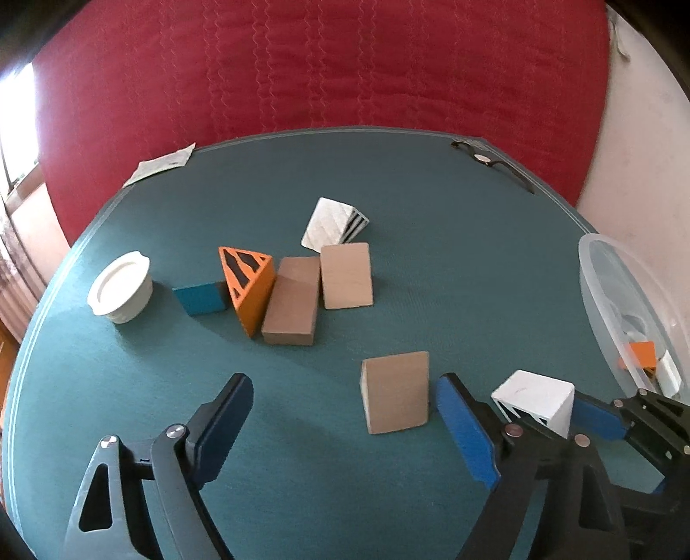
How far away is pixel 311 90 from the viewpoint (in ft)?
1.272

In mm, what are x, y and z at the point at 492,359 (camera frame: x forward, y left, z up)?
(137, -85, -34)

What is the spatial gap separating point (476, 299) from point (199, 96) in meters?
0.580

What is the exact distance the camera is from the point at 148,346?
0.138 metres

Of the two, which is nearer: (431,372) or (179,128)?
(431,372)

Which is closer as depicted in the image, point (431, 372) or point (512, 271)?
point (431, 372)

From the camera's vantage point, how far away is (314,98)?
40.3 cm

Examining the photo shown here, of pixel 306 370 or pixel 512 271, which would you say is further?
pixel 512 271

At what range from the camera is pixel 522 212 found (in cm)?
25.4

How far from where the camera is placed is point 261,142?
1.266 feet

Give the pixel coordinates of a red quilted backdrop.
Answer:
(324, 65)

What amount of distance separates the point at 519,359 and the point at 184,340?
208mm

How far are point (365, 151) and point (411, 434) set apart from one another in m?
0.362

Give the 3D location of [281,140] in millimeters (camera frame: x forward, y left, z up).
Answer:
(387, 112, 280)

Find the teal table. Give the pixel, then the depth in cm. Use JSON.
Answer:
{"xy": [431, 302], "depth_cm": 16.5}

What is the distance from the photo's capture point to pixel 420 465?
4.05 inches

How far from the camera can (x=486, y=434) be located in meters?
0.069

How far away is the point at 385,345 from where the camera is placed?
0.145 meters

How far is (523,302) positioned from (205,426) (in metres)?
0.203
